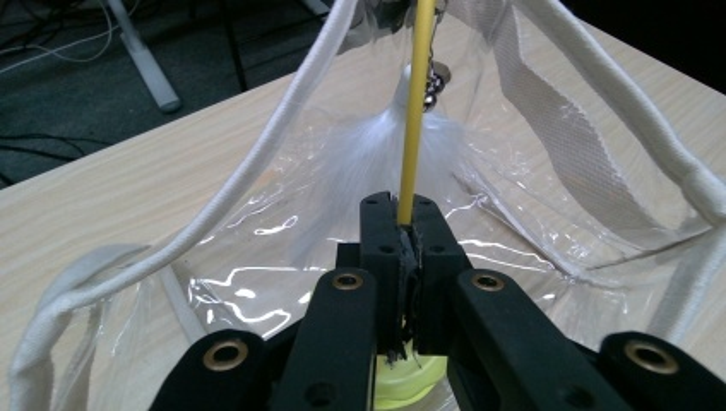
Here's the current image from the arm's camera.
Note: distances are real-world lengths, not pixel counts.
Point column 202, row 295 to point column 314, row 317, how far?

9.1 inches.

Point column 74, row 50 to the yellow stick at pixel column 415, row 103, how far?

75.0 inches.

Point column 36, row 115 to point column 119, row 329, how far?

57.1 inches.

Point column 267, row 57 to point column 165, row 115, how far?

17.8 inches.

Is it more than 1.5 inches from the camera to the yellow stick at pixel column 415, row 103? (Y/N)

Y.

Identify the one closer to the camera: point column 36, row 115 or point column 202, row 295.

Point column 202, row 295.

Depth reading at point column 74, row 50?

58.1 inches.

Point column 267, row 57 is how far from the camera?

57.6 inches.

